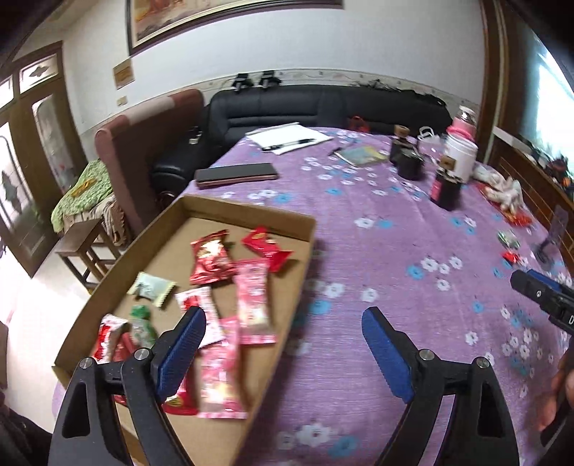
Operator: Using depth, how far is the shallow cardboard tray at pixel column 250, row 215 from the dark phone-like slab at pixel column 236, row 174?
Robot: 161 mm
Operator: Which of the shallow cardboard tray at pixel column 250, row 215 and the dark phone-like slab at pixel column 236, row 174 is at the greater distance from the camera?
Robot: the dark phone-like slab
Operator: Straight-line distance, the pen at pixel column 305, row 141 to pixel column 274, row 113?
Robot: 965 mm
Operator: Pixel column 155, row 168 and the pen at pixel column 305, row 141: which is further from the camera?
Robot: pixel column 155, row 168
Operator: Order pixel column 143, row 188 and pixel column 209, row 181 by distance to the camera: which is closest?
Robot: pixel column 209, row 181
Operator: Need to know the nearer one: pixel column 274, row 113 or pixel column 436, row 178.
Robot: pixel column 436, row 178
